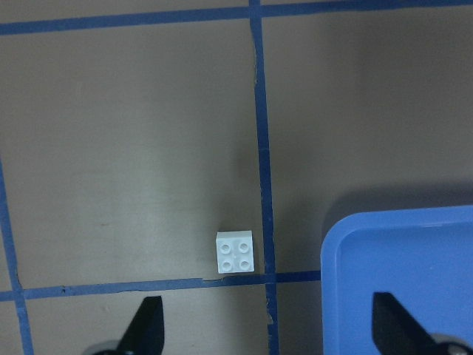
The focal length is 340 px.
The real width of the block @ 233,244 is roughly 3.1 centimetres.
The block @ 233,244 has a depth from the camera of 30.0 centimetres.
